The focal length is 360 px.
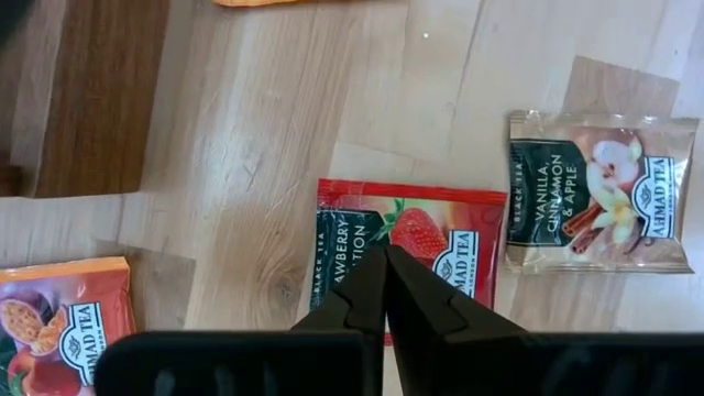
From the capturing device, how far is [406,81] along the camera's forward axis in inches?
5.54

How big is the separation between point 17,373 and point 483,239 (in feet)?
0.62

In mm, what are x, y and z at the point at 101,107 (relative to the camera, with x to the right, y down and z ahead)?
(-77, -29, 108)

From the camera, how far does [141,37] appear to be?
0.12 meters

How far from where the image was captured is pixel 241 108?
138mm

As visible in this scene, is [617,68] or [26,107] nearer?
[26,107]

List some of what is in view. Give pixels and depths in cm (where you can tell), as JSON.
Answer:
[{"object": "orange sachet", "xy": [62, 319], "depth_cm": 13.4}, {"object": "tan vanilla sachet", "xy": [601, 193], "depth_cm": 14.3}, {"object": "red strawberry sachet", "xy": [413, 252]}]

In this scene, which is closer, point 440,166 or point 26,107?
point 26,107

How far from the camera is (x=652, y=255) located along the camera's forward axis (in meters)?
0.15

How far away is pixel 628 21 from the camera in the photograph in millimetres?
144

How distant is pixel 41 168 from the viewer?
9.0 cm

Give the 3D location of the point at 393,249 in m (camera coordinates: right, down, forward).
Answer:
(0.011, 0.014, 0.103)

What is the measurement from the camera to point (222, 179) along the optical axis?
0.14 meters

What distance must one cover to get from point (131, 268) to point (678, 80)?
0.23 m

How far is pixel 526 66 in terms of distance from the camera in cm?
14.3

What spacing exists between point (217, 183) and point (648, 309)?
18.7 centimetres

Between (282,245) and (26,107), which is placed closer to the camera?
(26,107)

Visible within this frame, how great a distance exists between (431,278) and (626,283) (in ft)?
0.40
